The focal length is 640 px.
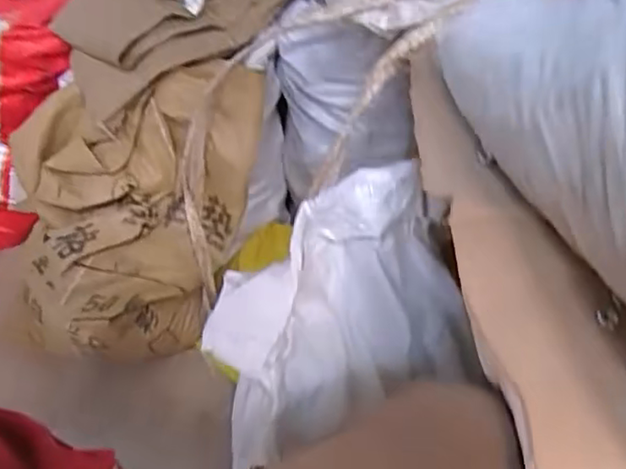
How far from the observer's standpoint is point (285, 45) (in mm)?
903

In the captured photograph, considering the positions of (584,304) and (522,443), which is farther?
(584,304)

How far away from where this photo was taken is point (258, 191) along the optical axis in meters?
1.071

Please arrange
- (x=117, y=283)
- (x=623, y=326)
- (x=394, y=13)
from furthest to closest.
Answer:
(x=117, y=283) > (x=394, y=13) > (x=623, y=326)

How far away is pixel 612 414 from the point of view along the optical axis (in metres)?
0.349

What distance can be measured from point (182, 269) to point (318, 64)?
0.348m

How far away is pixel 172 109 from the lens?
88.3 centimetres

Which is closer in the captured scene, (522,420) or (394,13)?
(522,420)

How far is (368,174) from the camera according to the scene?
2.179ft

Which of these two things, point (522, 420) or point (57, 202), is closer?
point (522, 420)

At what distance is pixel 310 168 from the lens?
1.014 m

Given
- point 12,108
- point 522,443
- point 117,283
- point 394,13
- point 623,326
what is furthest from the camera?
point 12,108

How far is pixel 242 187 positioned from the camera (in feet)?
3.007

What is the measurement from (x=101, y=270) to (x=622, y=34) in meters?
0.754

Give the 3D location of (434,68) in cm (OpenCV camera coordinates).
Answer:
(10.8, -14.7, 57.4)

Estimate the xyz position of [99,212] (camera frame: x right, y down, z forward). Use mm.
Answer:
(-306, -30, 943)

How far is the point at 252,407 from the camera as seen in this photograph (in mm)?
678

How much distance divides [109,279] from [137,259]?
51 millimetres

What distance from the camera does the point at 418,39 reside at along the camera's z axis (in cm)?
69.4

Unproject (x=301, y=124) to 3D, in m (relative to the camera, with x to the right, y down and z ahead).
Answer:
(-0.017, -0.164, 0.978)

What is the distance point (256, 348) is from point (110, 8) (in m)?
0.595

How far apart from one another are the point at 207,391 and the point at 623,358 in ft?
2.248

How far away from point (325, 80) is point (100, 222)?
38.0 cm
